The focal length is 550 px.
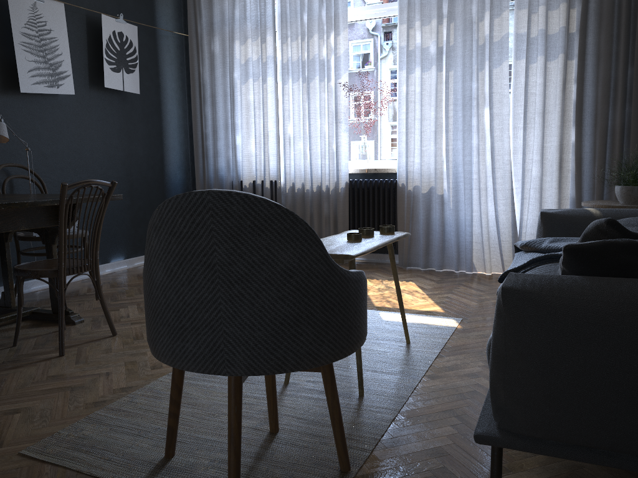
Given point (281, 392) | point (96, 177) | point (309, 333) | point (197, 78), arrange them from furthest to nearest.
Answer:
point (197, 78) → point (96, 177) → point (281, 392) → point (309, 333)

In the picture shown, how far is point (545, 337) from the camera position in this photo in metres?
1.18

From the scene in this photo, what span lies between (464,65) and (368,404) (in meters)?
3.13

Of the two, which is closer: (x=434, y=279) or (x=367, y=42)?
(x=434, y=279)

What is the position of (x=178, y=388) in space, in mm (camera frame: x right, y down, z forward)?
(-409, 411, 1609)

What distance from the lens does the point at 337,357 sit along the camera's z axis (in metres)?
1.43

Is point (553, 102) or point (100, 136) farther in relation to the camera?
point (100, 136)

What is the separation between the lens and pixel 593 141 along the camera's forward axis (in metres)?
3.99

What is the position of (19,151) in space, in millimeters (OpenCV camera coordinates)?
(-2117, -680, 3898)

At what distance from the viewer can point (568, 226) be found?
3038mm

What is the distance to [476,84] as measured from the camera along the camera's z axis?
4.24m

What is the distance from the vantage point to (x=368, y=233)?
8.07 feet

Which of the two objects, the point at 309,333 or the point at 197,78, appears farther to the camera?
the point at 197,78

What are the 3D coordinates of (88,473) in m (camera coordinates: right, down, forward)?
(-0.66, 0.64, 1.57)

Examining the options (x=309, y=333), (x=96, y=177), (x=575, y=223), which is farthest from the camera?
(x=96, y=177)

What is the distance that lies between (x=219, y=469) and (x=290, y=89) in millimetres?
3895

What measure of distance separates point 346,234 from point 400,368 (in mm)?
642

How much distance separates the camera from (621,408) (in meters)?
1.15

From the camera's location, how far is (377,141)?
16.5 feet

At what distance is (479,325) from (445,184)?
5.77 feet

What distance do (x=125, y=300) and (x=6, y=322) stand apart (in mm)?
707

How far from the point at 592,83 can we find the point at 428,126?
119 cm

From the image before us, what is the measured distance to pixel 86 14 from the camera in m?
4.38
